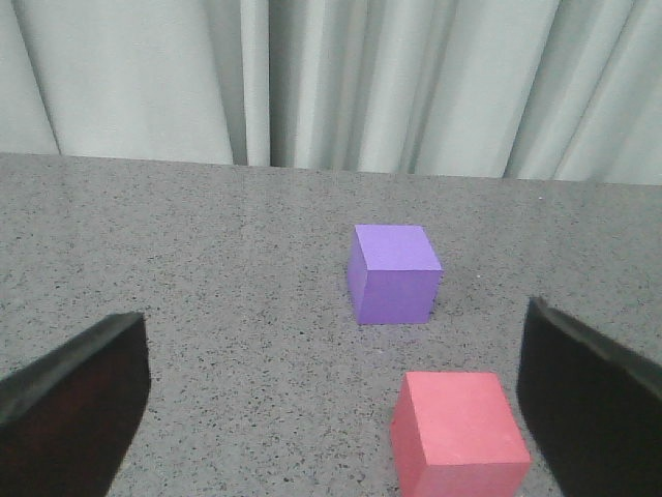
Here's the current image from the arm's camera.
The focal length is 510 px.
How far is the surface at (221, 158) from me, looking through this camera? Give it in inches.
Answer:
24.4 inches
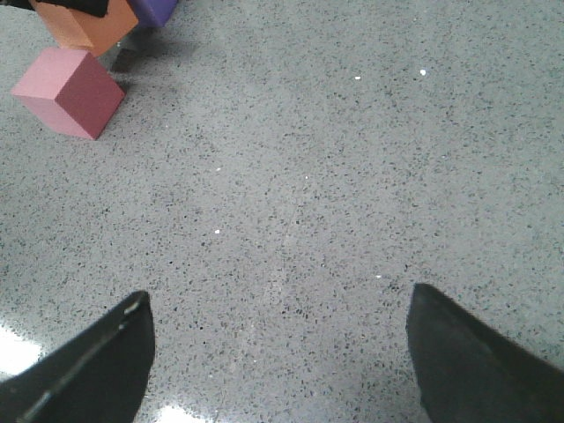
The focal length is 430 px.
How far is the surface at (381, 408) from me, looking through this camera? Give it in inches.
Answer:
9.9 inches
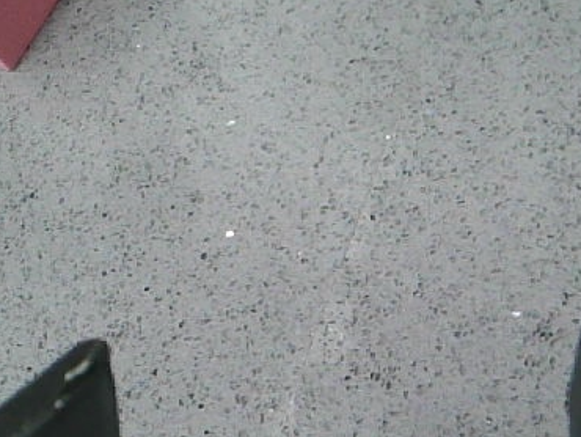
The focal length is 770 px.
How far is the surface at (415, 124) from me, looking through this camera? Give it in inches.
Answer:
13.2 inches
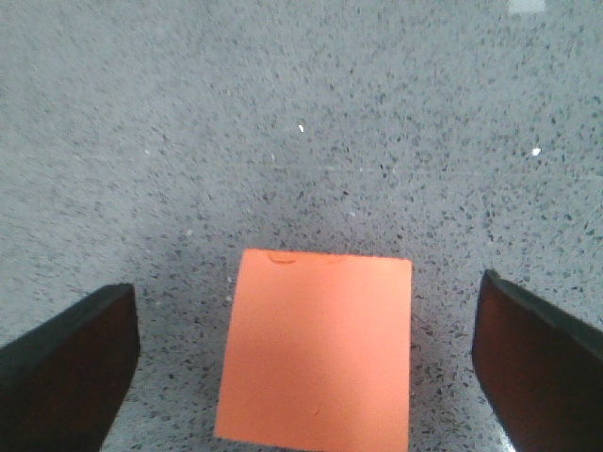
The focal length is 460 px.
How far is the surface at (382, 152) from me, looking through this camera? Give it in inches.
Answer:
9.2 inches
